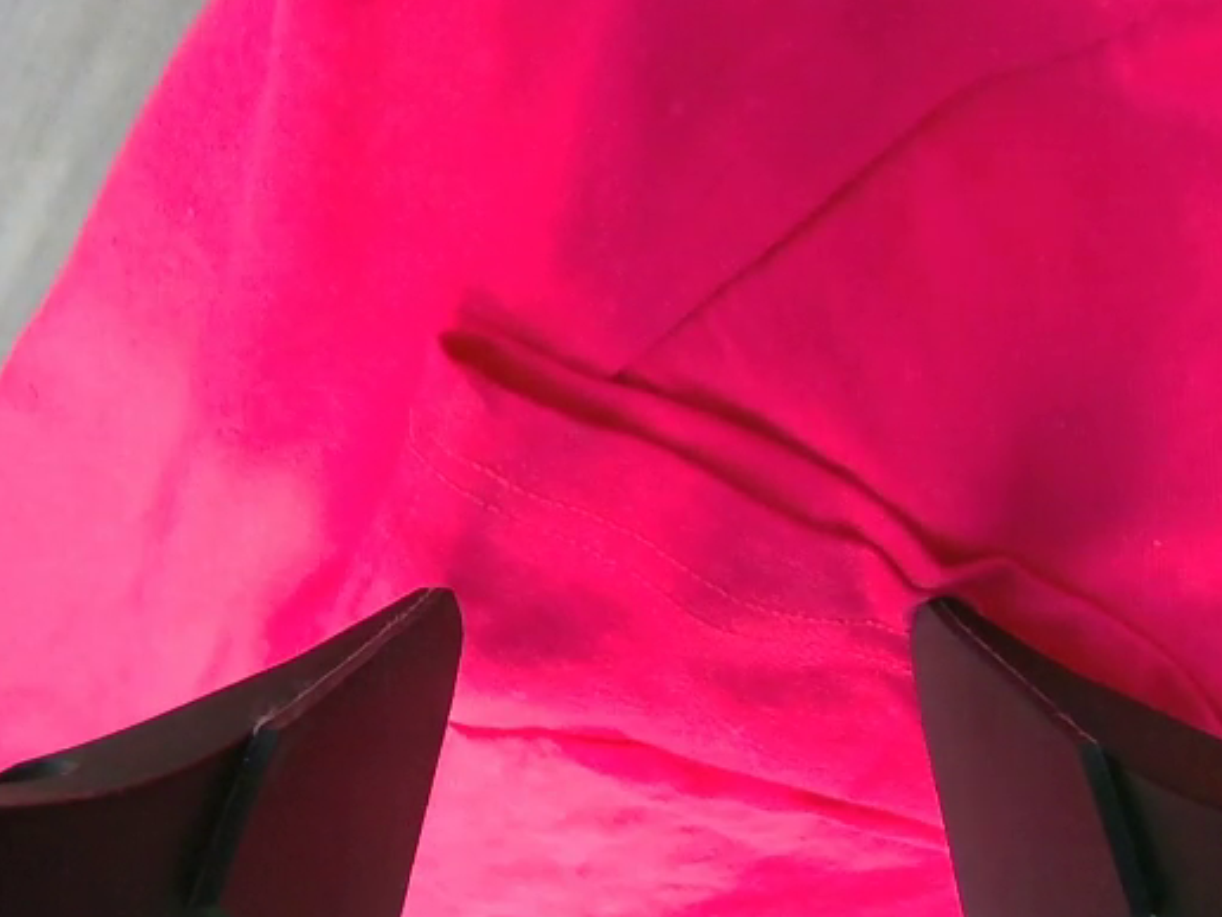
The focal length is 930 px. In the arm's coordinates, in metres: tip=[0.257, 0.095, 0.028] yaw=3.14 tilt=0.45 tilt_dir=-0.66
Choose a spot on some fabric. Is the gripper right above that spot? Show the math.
Fabric: at (702, 302)
Where the gripper would land: (706, 569)
Error right in the picture ≈ -0.003 m
Error up in the picture ≈ 0.046 m
Picture right, in the arm's axes = (cos(yaw), sin(yaw)) = (cos(3.14), sin(3.14)) = (-1.000, 0.002)
Picture up, in the arm's axes = (-sin(yaw), cos(yaw)) = (-0.002, -1.000)
Move = error right × picture right + error up × picture up = -0.003 × (-1.000, 0.002) + 0.046 × (-0.002, -1.000) = (0.003, -0.046) m
Goal = tip + move = (0.257, 0.095) + (0.003, -0.046) = (0.260, 0.049) m
Distance to move = √(0.003² + (-0.046)²) = 0.046 m
Lined up (within 0.02 m)? 0.046 ≥ 0.02, so no
